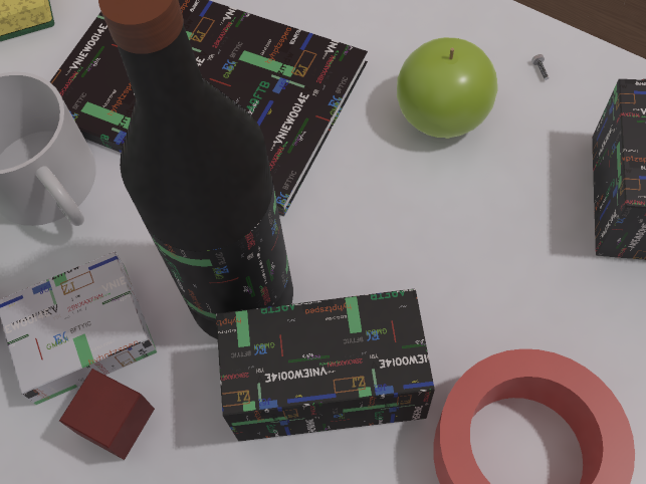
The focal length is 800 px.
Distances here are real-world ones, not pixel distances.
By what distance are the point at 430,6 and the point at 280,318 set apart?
1.103ft

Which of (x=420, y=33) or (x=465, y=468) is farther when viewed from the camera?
(x=420, y=33)

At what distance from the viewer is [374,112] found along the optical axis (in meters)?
0.643

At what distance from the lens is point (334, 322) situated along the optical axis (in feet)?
1.612

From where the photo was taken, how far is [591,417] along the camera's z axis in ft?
1.599

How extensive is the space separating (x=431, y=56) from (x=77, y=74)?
0.290 m

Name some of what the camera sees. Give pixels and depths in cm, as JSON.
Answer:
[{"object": "cube", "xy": [108, 414], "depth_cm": 50.4}, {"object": "bottle", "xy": [196, 167], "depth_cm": 37.6}, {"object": "box", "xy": [73, 327], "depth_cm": 54.2}]

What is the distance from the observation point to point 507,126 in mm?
632

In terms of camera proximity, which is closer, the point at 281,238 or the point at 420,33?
the point at 281,238

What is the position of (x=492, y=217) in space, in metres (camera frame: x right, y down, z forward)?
(0.125, -0.018, 0.597)

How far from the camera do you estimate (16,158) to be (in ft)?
2.083

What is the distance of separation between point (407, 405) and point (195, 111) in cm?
23.5

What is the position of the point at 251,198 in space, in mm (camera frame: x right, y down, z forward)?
(-36, -22, 408)

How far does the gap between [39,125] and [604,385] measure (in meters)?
0.459

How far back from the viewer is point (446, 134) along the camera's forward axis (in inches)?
23.60

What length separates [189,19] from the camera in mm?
678

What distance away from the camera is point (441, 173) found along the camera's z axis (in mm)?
616
